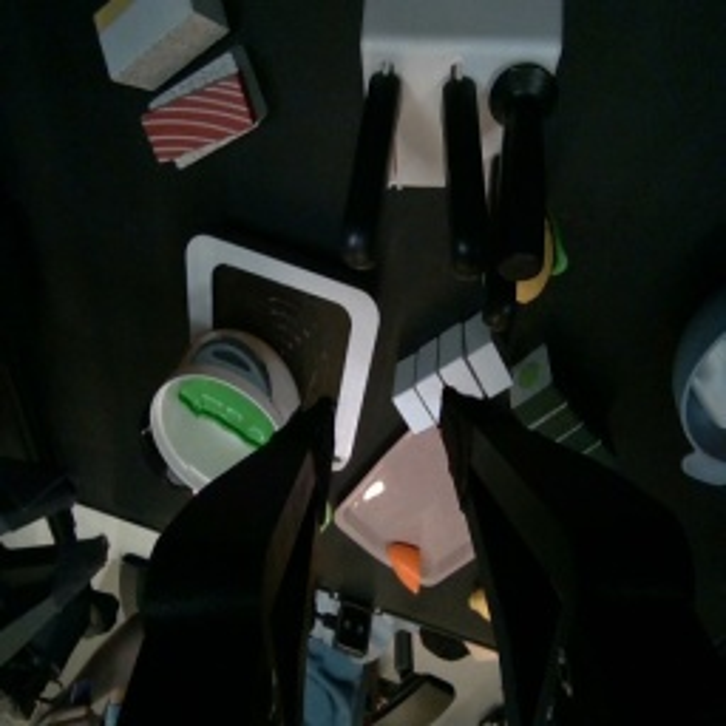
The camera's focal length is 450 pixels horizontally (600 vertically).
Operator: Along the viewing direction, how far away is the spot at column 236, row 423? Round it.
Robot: The depth is 39 centimetres.
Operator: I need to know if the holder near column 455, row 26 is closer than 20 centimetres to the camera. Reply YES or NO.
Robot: YES
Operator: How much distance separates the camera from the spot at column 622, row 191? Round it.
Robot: The depth is 30 centimetres.
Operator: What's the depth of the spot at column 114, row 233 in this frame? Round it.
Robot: 39 centimetres from the camera.
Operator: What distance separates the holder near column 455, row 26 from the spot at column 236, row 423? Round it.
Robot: Looks like 30 centimetres.
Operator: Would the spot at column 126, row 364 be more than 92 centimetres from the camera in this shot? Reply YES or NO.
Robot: NO
